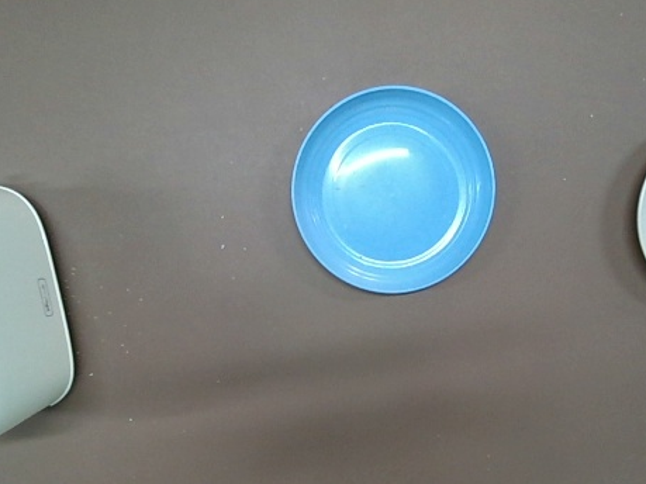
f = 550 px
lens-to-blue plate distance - 21.5in.
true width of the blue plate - 7.9in.
